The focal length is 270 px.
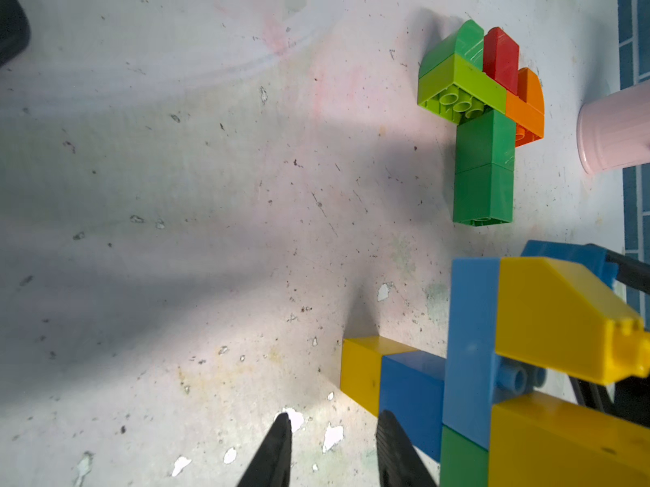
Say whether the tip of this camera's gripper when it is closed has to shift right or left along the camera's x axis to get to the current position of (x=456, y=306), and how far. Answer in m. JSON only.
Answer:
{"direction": "right", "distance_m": 0.047}

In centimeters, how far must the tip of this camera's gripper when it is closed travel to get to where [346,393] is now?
8.2

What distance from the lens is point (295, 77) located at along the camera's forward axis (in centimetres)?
16.7

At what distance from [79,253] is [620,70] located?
2.349 feet

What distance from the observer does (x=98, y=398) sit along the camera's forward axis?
117 mm

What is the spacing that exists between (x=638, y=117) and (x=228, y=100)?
448 millimetres

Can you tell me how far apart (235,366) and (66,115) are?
4.96 inches

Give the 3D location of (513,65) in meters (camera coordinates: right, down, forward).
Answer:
(0.152, -0.133, 0.222)

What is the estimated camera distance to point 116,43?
0.127m

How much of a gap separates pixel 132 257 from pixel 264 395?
9.3cm

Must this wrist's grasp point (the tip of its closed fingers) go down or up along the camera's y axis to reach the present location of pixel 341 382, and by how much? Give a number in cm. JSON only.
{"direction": "down", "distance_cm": 2.8}

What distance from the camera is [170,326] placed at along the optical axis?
0.131 m

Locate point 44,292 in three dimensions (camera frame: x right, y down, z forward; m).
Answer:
(-0.111, 0.018, 0.111)

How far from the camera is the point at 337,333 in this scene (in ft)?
0.566

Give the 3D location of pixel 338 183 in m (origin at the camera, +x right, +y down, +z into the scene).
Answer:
(0.009, -0.035, 0.177)

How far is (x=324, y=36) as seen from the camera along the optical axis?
0.581ft

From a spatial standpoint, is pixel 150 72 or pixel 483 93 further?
pixel 483 93

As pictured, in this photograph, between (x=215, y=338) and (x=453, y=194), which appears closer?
(x=215, y=338)

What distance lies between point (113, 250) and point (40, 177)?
1.36 inches

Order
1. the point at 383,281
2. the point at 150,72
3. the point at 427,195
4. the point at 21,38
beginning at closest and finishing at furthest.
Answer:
1. the point at 21,38
2. the point at 150,72
3. the point at 383,281
4. the point at 427,195

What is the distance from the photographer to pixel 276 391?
0.500 feet

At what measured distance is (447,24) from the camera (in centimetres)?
23.3

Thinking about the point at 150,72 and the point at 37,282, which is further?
the point at 150,72

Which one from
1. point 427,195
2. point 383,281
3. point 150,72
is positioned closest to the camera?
point 150,72

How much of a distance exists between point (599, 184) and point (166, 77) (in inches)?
21.45

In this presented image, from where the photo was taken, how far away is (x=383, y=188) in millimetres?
195

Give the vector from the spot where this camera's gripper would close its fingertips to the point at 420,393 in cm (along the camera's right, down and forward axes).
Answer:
(3.9, 0.7, 2.5)
